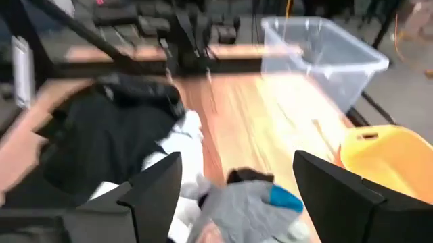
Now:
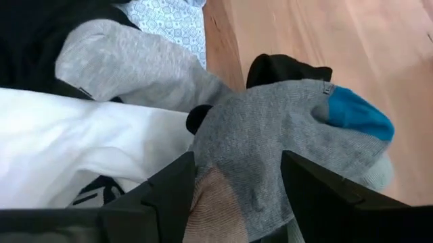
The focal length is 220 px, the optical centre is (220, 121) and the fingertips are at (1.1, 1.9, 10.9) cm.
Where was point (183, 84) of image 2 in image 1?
[193, 185]
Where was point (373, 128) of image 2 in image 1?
[292, 205]
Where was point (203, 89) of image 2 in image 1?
[202, 187]
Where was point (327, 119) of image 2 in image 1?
[268, 201]
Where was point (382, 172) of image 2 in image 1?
[298, 228]
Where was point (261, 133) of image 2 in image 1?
[233, 207]
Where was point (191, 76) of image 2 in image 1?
[196, 181]
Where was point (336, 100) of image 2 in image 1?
[272, 191]
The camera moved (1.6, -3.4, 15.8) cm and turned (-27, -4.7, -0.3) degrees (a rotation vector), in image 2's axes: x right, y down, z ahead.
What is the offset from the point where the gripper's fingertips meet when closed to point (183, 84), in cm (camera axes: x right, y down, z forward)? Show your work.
In image 1: (193, 185)
Lens distortion: small
Corrected for the turn = (193, 185) rotated by (27, 4.7, 0.3) degrees = (212, 79)
Parallax in x = 212 - 183 = 29 px
Pixels from centre = 212 - 220 = -8 px
Depth = (focal length * move right - pixels from centre * move ahead) / parallax = (220 * 1.6 - (-8) * 15.8) / 29 = (352 - (-126.4)) / 29 = 478.4 / 29 = 16.5 cm
Right of the camera = (x - centre x) * depth / focal length = (183 - 220) * 16.5 / 220 = -2.8 cm
Down from the camera = (y - centre y) * depth / focal length = (84 - 121) * 16.5 / 220 = -2.8 cm
Offset = (right, down, depth) - fingertips = (-2.8, -2.8, 16.5) - (1.1, 1.9, 10.9) = (-3.9, -4.7, 5.6) cm
Would the fingertips close on that exact spot? no
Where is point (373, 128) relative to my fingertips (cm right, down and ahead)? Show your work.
In image 1: (292, 205)
Lens distortion: small
Corrected for the turn = (292, 205) rotated by (27, 4.7, 0.3) degrees = (307, 99)
Parallax in x = 307 - 373 = -66 px
Pixels from centre = 307 - 220 = 87 px
Depth = (focal length * move right - pixels from centre * move ahead) / parallax = (220 * 1.6 - 87 * 15.8) / (-66) = (352 - 1374.6) / (-66) = -1022.6 / (-66) = 15.5 cm
Right of the camera = (x - centre x) * depth / focal length = (373 - 220) * 15.5 / 220 = 10.8 cm
Down from the camera = (y - centre y) * depth / focal length = (128 - 121) * 15.5 / 220 = 0.5 cm
Offset = (right, down, depth) - fingertips = (10.8, 0.5, 15.5) - (1.1, 1.9, 10.9) = (9.7, -1.4, 4.6) cm
Would the fingertips close on that exact spot? no
